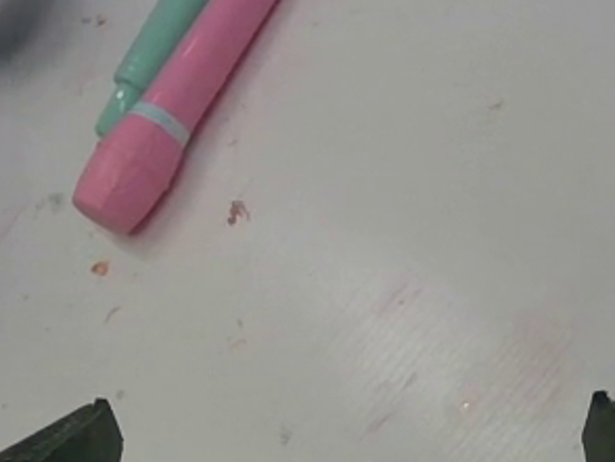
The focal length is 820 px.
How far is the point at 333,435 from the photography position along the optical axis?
0.374m

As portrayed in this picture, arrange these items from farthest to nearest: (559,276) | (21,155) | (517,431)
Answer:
(21,155), (559,276), (517,431)

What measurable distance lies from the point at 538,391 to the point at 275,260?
0.161 meters

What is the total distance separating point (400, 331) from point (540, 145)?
11.5 cm

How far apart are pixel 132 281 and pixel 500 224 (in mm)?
215

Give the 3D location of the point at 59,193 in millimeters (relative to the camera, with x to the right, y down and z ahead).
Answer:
(-158, -23, 547)

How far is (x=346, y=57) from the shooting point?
48.9 cm

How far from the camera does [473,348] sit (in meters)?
0.364

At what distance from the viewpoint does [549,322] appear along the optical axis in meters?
0.353

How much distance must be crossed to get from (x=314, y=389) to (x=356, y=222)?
0.091 meters

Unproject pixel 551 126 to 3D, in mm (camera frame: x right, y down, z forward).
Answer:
(120, -51, 402)

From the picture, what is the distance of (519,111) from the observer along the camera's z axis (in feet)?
1.361

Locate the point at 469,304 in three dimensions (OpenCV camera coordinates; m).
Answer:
(0.075, 0.034, 0.375)

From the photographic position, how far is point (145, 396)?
436 millimetres

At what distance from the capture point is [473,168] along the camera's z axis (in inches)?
16.18

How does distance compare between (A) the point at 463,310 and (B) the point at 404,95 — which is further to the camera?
(B) the point at 404,95

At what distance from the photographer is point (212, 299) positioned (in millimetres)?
447

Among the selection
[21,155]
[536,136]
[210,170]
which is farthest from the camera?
[21,155]

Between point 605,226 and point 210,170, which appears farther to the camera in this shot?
point 210,170

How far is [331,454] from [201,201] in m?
0.180

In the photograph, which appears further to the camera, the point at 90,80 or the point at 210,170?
the point at 90,80

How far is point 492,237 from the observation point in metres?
0.387

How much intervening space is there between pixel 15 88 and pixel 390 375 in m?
0.390
